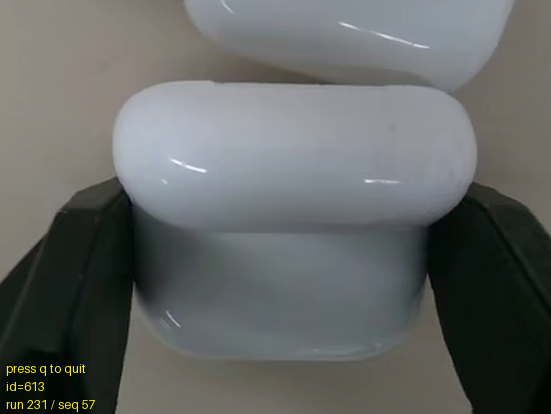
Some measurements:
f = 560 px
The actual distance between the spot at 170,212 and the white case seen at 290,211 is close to 0.017 m.
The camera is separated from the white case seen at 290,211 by 0.077 m.
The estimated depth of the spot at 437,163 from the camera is 0.077 m.
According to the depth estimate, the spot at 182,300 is 0.089 m from the camera.
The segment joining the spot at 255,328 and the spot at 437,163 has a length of 0.039 m.
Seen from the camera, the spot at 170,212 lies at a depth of 0.077 m.
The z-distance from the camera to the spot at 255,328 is 0.092 m.
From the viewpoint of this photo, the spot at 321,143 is 0.075 m away.
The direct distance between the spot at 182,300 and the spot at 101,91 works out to 0.037 m.
